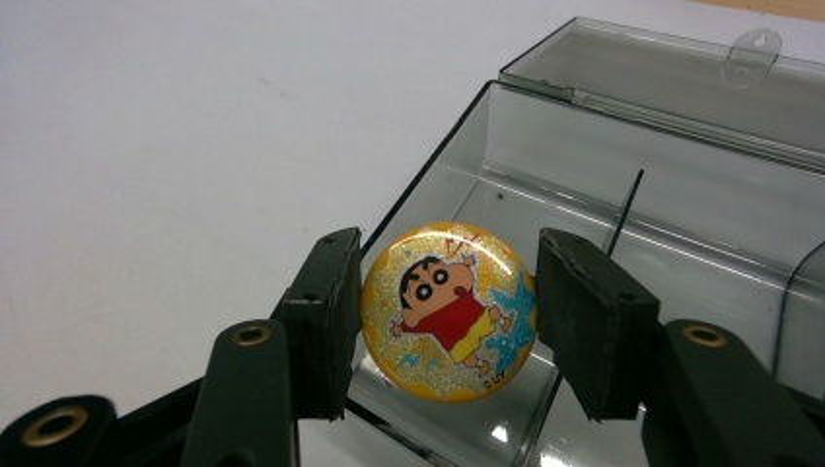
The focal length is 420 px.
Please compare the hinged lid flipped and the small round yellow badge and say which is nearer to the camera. The small round yellow badge.
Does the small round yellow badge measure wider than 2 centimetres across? Yes.
